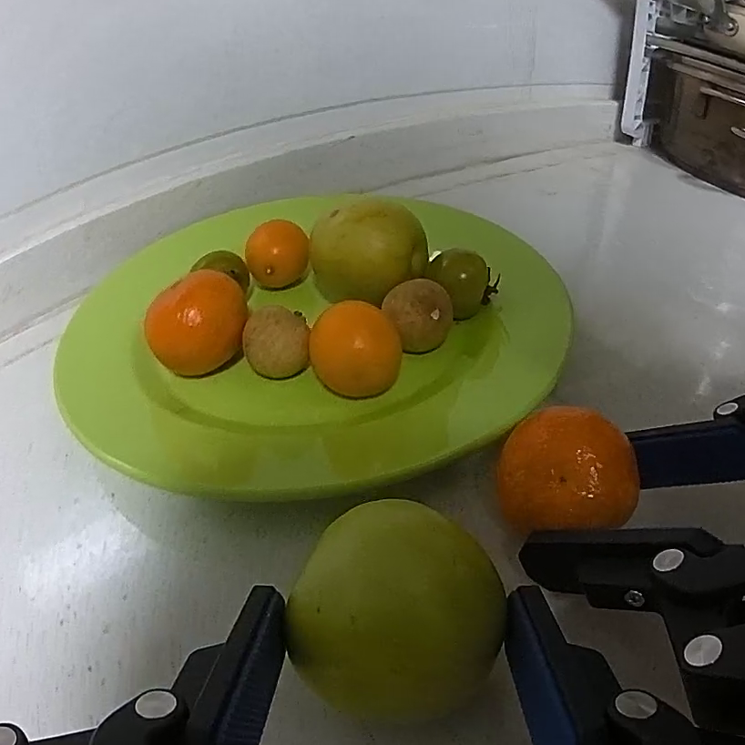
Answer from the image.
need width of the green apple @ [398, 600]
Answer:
The true width of the green apple @ [398, 600] is 0.044 meters.
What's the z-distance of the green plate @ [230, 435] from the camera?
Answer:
In camera coordinates, the green plate @ [230, 435] has a depth of 0.182 meters.
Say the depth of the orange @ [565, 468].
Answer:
Along the camera's viewing axis, the orange @ [565, 468] is 0.143 meters out.
